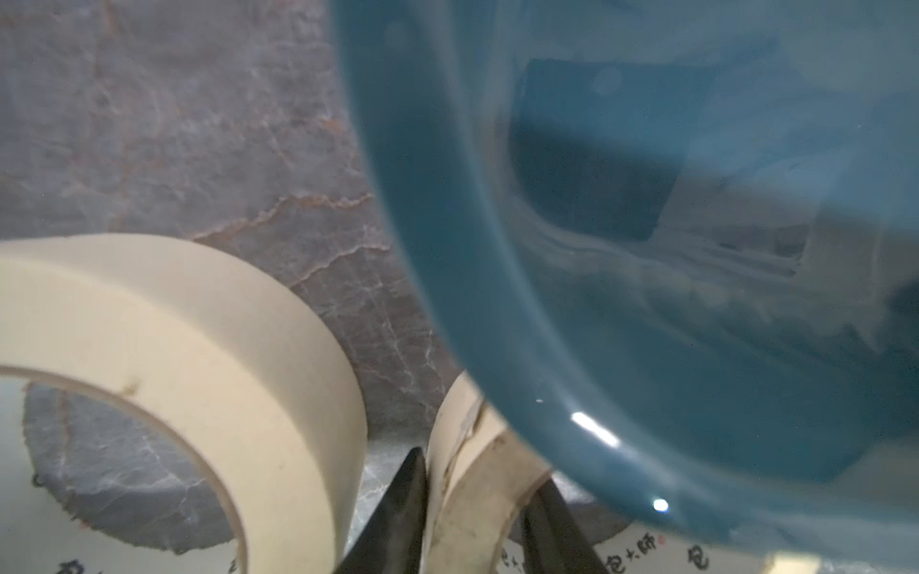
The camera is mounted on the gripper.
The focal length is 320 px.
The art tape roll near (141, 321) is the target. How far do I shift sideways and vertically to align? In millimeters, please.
left 57; up 57
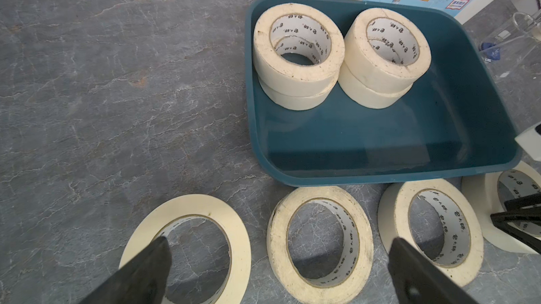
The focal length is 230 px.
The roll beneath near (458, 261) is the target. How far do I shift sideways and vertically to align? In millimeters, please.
right 206; down 159
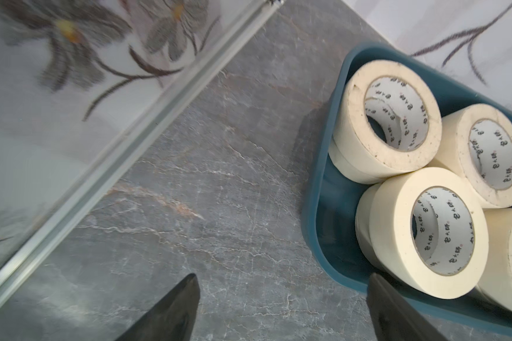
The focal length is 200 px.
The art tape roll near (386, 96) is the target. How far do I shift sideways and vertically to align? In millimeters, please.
right 128; up 59
